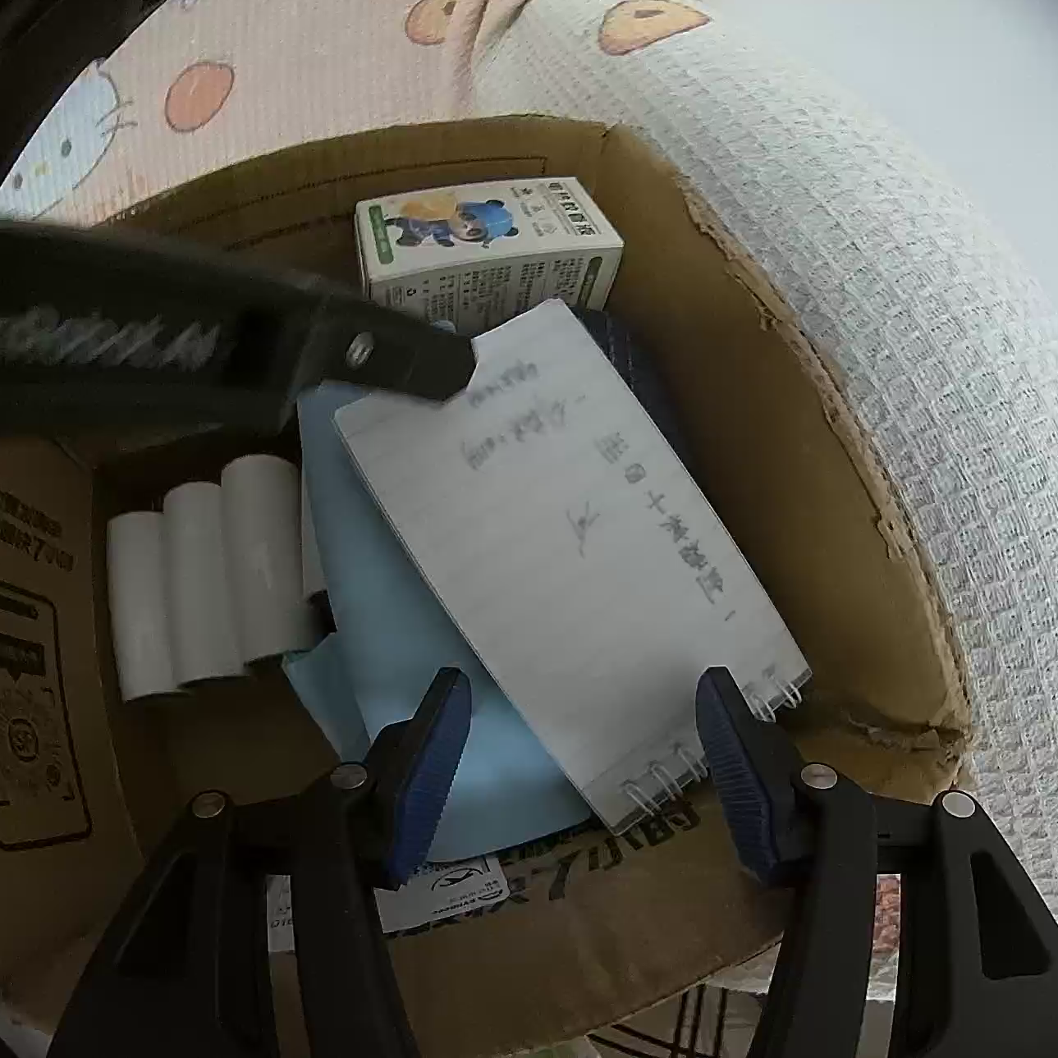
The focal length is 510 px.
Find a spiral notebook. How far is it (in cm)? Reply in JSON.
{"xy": [538, 500], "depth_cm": 12.4}
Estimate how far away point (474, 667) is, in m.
0.127
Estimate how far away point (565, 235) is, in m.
0.143
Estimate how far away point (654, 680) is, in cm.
12.1
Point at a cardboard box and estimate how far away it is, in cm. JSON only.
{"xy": [470, 255], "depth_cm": 13.3}
